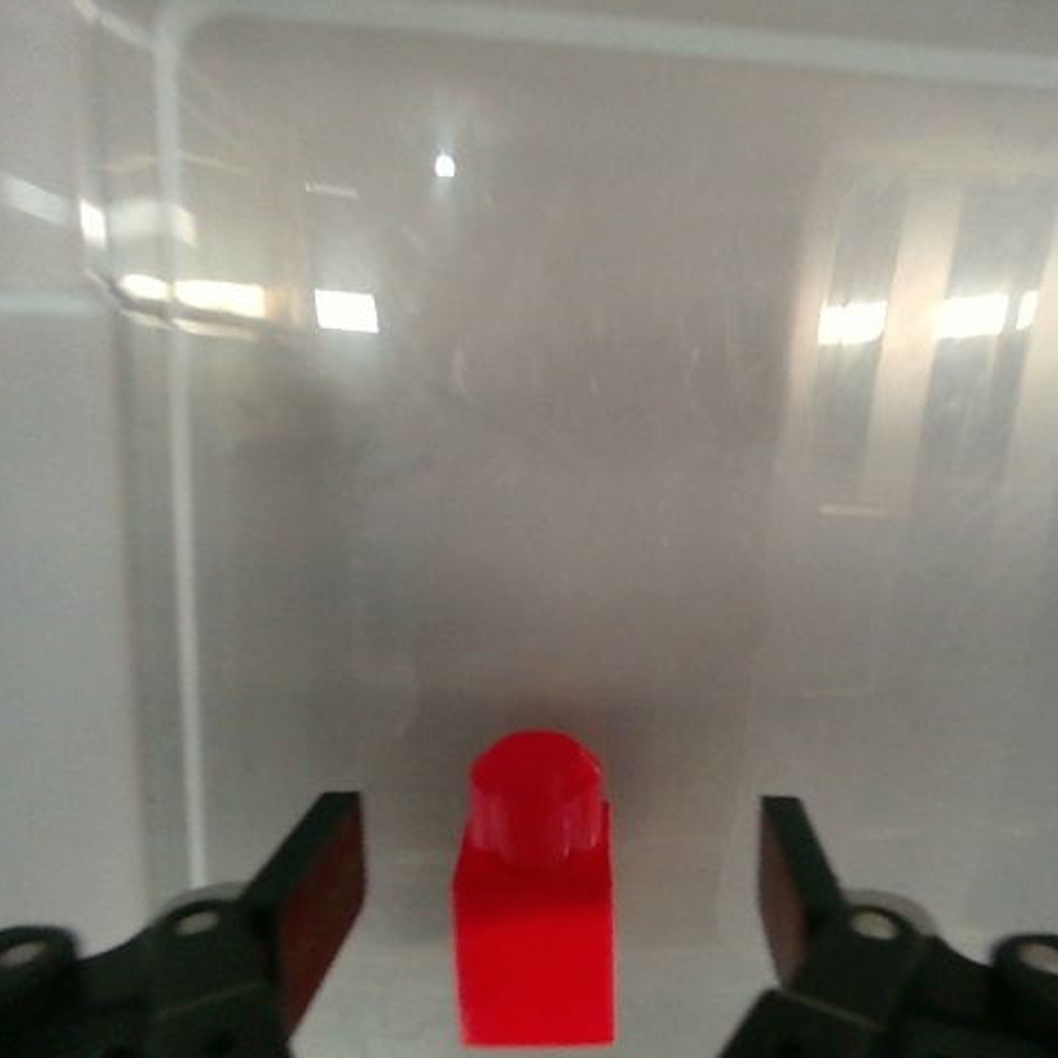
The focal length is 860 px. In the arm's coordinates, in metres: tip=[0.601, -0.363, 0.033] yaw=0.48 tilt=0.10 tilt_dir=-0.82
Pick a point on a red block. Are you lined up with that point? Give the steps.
Red block: pixel (538, 926)
Going straight down, the gripper lands at: (559, 861)
Offset right in the picture ~ -0.004 m
Offset up in the picture ~ -0.008 m
Picture right, in the arm's axes = (cos(yaw), sin(yaw)) = (cos(0.48), sin(0.48)) = (0.887, 0.462)
Picture up, in the arm's axes = (-sin(yaw), cos(yaw)) = (-0.462, 0.887)
Move = offset right * picture right + offset up * picture up = -0.004 * (0.887, 0.462) + (-0.008) * (-0.462, 0.887) = (0.000, -0.009) m
Goal = tip + move = (0.601, -0.363) + (0.000, -0.009) = (0.601, -0.372) m
Distance to move = sqrt(0.000**2 + (-0.009)**2) = 0.009 m
Lined up (within 0.02 m)? 0.009 < 0.02, so yes
